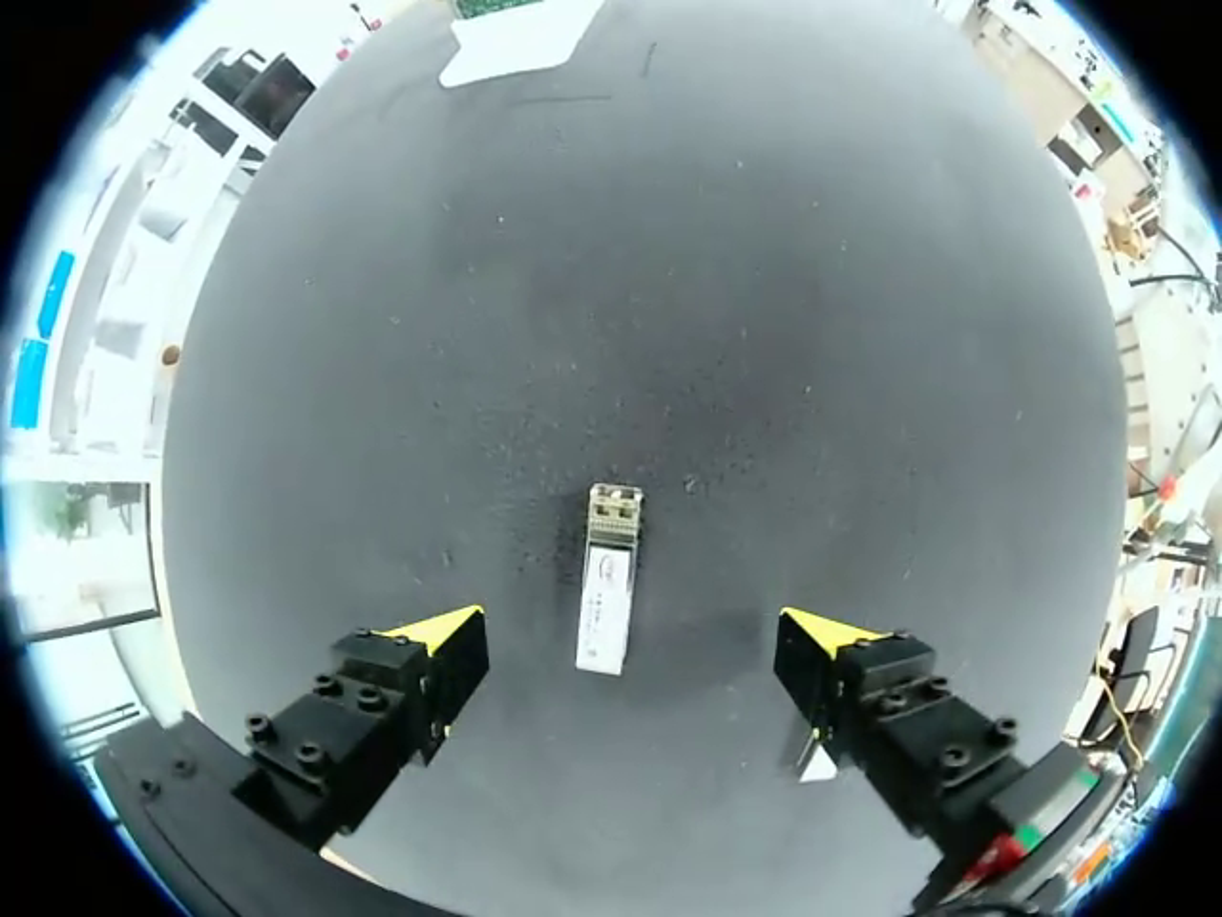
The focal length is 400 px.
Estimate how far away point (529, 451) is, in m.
0.119
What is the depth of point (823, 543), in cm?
11.0
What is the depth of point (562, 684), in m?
0.114
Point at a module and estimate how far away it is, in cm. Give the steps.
Location: (606, 604)
Opposite edges: (584, 577), (635, 581)
Size in the image = sqrt((635 - 584)^2 + (581 - 577)^2) = 51 px
True size: about 1.4 cm
Distance = focal length * true size / size in the image = 400 * 1.4 / 51 = 11.0 cm
